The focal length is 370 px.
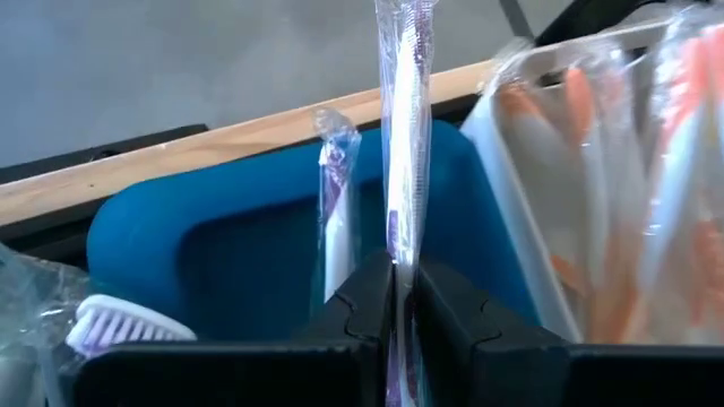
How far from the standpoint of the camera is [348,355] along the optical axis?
34 mm

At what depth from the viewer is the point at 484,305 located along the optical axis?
0.07 metres

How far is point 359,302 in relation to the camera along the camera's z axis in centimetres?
7.1

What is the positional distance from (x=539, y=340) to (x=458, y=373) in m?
0.01

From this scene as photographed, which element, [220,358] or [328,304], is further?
[328,304]

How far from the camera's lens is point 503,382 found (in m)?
0.05

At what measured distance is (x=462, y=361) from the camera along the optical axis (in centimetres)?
6.1

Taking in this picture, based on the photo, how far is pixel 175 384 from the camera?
0.04 metres

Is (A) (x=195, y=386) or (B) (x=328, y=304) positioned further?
(B) (x=328, y=304)

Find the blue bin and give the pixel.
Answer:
(226, 249)

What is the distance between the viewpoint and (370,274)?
8.5cm

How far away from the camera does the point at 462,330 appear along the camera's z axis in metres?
0.06

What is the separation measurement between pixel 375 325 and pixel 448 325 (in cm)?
1.4

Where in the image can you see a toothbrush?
(404, 135)

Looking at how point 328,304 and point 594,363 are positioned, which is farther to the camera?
point 328,304

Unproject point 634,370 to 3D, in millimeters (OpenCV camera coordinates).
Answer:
(26, 16, 35)

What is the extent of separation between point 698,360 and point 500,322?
3.0 centimetres

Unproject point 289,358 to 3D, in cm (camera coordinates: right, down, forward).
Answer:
(-0.7, 1.4, 3.4)
